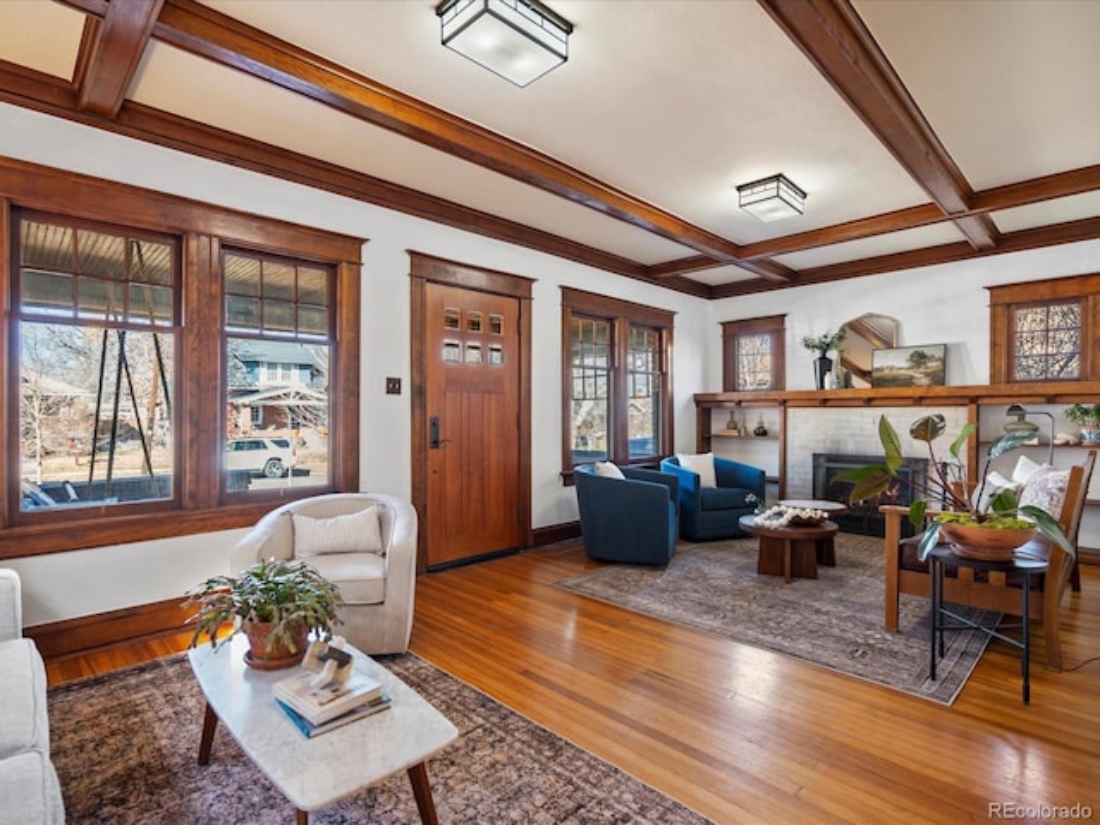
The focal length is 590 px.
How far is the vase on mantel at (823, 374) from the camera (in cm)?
641.4
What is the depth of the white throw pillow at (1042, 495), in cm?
307.6
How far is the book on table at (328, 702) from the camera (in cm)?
167.0
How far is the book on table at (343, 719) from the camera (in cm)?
163.2
